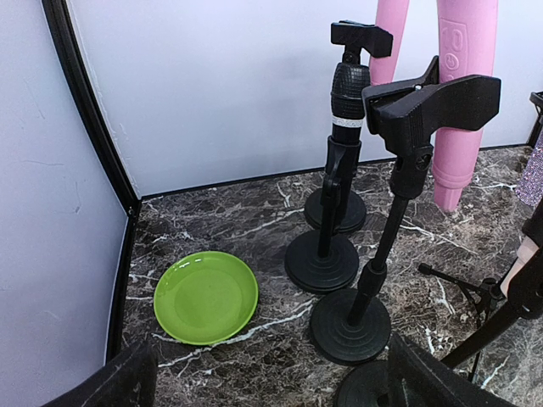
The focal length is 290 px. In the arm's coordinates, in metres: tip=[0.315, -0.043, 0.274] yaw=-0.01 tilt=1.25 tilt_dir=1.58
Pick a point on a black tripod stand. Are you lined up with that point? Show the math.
Black tripod stand: at (321, 259)
Where the gripper would land if lowered straight down: below the image
Offset right in the image ≈ 0.063 m
Offset up in the image ≈ 0.221 m
Image right, in the arm's axes = (cos(yaw), sin(yaw)) = (cos(-0.01), sin(-0.01)) = (1.000, -0.010)
Image up, in the arm's axes = (-sin(yaw), cos(yaw)) = (0.010, 1.000)
Move = offset right × image right + offset up × image up = 0.063 × (1.000, -0.010) + 0.221 × (0.010, 1.000) = (0.065, 0.220) m
Goal = tip + move = (0.315, -0.043) + (0.065, 0.220) = (0.380, 0.177) m
Distance to move = √(0.065² + 0.220²) = 0.229 m
Lined up (within 0.02 m)? 0.229 ≥ 0.02, so no
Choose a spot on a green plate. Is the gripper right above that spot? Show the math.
Green plate: at (206, 294)
Where the gripper would land if lowered straight down: below the image
Offset right in the image ≈ -0.105 m
Offset up in the image ≈ 0.176 m
Image right, in the arm's axes = (cos(yaw), sin(yaw)) = (cos(-0.01), sin(-0.01)) = (1.000, -0.010)
Image up, in the arm's axes = (-sin(yaw), cos(yaw)) = (0.010, 1.000)
Move = offset right × image right + offset up × image up = -0.105 × (1.000, -0.010) + 0.176 × (0.010, 1.000) = (-0.103, 0.177) m
Goal = tip + move = (0.315, -0.043) + (-0.103, 0.177) = (0.212, 0.134) m
Distance to move = √((-0.103)² + 0.177²) = 0.205 m
Lined up (within 0.02 m)? 0.205 ≥ 0.02, so no
